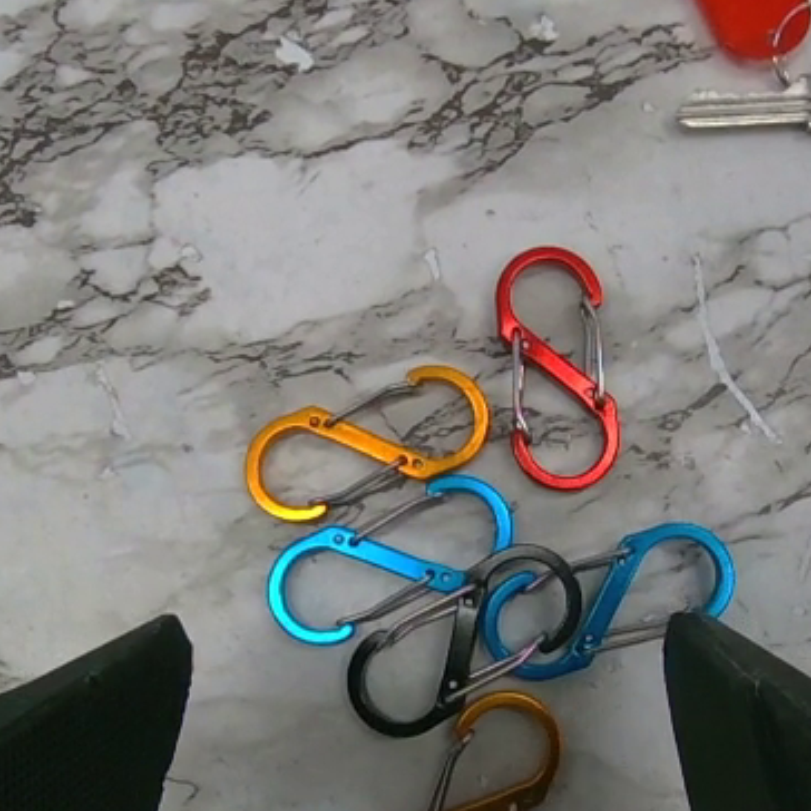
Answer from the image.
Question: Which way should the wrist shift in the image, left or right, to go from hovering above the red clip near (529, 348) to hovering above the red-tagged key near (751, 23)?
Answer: Right

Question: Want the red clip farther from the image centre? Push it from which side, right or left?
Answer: Left

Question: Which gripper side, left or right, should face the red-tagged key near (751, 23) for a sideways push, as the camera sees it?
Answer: Right

